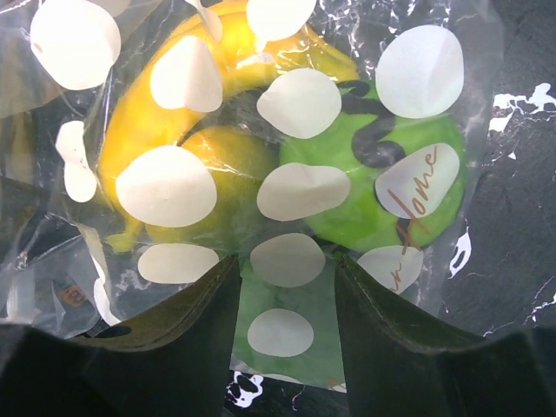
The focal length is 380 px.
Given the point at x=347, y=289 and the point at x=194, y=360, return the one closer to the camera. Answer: the point at x=194, y=360
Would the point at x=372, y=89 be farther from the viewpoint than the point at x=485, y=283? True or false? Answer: false
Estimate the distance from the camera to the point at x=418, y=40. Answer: 0.120 meters
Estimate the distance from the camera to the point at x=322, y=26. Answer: 0.121 meters
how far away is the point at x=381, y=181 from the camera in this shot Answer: 0.130 meters
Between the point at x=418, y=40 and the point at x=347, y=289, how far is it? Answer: 0.083 meters
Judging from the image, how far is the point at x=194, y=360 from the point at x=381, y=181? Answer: 0.084 meters
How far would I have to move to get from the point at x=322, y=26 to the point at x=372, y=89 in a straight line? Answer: 0.026 meters
